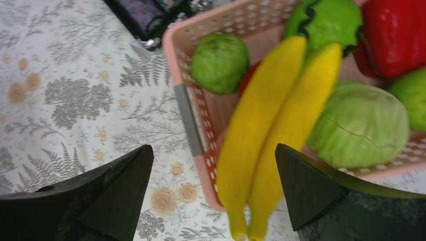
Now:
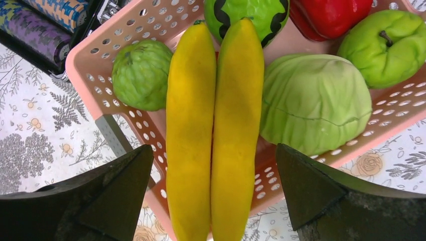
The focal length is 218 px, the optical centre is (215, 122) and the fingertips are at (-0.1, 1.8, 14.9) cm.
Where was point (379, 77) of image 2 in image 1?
[419, 120]
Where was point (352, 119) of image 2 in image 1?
[389, 146]
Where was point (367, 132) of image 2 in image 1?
[396, 162]
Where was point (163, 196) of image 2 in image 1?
[207, 164]
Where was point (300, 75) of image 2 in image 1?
[357, 98]
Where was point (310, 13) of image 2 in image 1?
[374, 52]
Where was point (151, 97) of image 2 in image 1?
[222, 82]
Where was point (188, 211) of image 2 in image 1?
[236, 176]
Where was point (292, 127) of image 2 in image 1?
[337, 137]
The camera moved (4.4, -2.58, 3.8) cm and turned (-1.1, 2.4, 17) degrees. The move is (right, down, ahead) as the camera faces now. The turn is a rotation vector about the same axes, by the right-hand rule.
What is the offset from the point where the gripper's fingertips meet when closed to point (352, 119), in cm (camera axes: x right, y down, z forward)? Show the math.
In image 1: (389, 146)
Lens distortion: small
Without the rotation = (389, 146) rotated by (1.1, -2.4, -17) degrees = (374, 92)
Parallax in y = 92 - 119 = -27 px
Pixels from centre = 92 - 122 = -30 px
Depth = (focal length * move down - pixels from centre * move ahead) / parallax = (218 * (-2.58) - (-30) * 3.8) / (-27) = (-562.44 - (-114)) / (-27) = -448.44 / (-27) = 16.6 cm
Right of the camera: about 10.6 cm
Down from the camera: about -0.3 cm
From the fingertips = (right, down, depth) - fingertips = (10.6, -0.3, 16.6) - (-0.1, 1.8, 14.9) = (10.7, -2.1, 1.7) cm
Between the fingers? no
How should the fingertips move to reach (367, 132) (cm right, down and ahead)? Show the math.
In image 1: (396, 162)
Lens distortion: small
Without the rotation = (396, 162) rotated by (1.1, -2.4, -17) degrees = (384, 105)
Parallax in y = 105 - 132 = -27 px
Pixels from centre = 105 - 122 = -17 px
Depth = (focal length * move down - pixels from centre * move ahead) / parallax = (218 * (-2.58) - (-17) * 3.8) / (-27) = (-562.44 - (-64.6)) / (-27) = -497.84 / (-27) = 18.4 cm
Right of the camera: about 13.0 cm
Down from the camera: about 0.8 cm
From the fingertips = (right, down, depth) - fingertips = (13.0, 0.8, 18.4) - (-0.1, 1.8, 14.9) = (13.1, -1.0, 3.5) cm
Between the fingers? no
